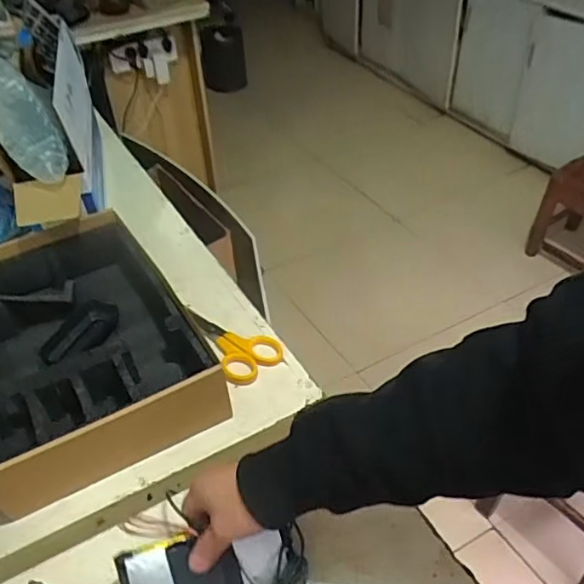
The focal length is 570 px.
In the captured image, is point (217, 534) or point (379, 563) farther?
point (379, 563)

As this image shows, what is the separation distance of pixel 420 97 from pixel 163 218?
178.0 centimetres

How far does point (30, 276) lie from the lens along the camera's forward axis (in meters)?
0.747

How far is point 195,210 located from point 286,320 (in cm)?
85.1

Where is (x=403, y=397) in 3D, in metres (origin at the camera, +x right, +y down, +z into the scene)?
(0.082, 0.080, 0.417)

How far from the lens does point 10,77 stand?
69.5 cm

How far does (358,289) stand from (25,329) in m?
1.486

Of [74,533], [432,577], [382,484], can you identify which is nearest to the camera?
[382,484]

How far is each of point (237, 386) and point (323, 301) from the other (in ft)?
4.568

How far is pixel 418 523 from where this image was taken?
0.525 meters

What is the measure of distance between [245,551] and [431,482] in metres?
0.188

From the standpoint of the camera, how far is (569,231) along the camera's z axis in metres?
1.941

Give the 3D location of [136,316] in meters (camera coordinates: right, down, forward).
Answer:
(-0.209, 0.038, 0.779)

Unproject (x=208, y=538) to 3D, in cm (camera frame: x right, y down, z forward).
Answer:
(-7.2, 21.1, 46.2)

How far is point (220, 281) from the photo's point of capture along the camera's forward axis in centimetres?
81.2

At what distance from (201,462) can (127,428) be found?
0.298ft

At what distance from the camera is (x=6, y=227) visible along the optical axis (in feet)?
2.753

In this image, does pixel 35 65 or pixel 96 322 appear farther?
pixel 35 65

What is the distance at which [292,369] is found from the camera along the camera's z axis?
69.1cm

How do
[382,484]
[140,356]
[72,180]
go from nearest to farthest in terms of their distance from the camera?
[382,484], [140,356], [72,180]

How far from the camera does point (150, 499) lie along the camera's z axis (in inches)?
23.04

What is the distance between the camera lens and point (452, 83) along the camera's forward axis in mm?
2317

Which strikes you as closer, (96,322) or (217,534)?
(217,534)
